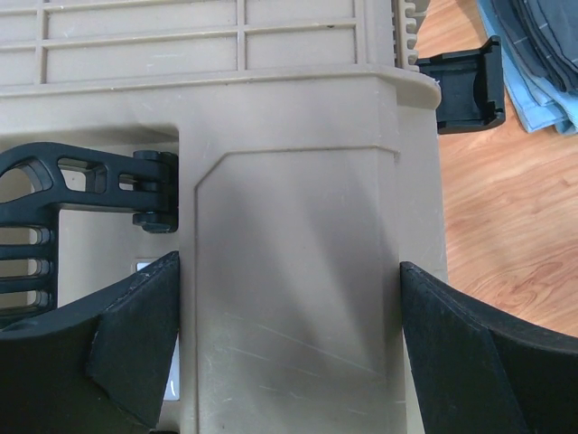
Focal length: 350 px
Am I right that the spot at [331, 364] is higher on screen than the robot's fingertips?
No
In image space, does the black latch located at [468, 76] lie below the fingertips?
No
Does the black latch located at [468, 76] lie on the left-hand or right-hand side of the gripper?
Right
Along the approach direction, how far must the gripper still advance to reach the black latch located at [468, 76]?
0.098 m
